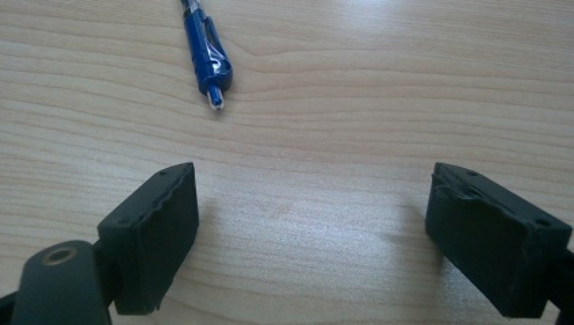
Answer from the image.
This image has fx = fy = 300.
### What is the distance between the camera and the spot at (x=35, y=19)?
Options: 6.5cm | 15.7cm | 10.1cm
15.7cm

### What is the distance between the camera and the spot at (x=404, y=35)?
Options: 27.2cm | 14.9cm
14.9cm

### What is the distance between the camera and the spot at (x=247, y=77)?
Options: 20.5cm | 30.9cm | 46.5cm | 13.6cm
13.6cm

### What is the distance between the camera and the spot at (x=159, y=293)?
Options: 6.8cm | 23.9cm | 3.6cm | 12.7cm
6.8cm

### What is the distance between the camera and the spot at (x=152, y=259)?
Options: 16.9cm | 6.5cm | 27.3cm | 10.5cm
6.5cm

### What is the distance between the camera and the spot at (x=470, y=81)?
Options: 58.8cm | 13.5cm | 6.5cm | 28.2cm
13.5cm

